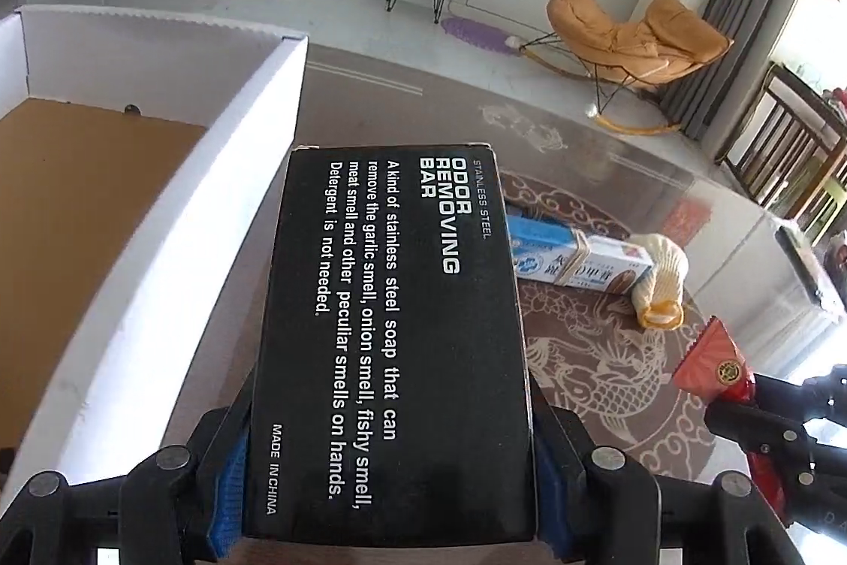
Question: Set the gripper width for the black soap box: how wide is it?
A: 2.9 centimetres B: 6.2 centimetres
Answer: B

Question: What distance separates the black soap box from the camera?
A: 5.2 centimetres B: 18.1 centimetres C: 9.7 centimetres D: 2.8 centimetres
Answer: C

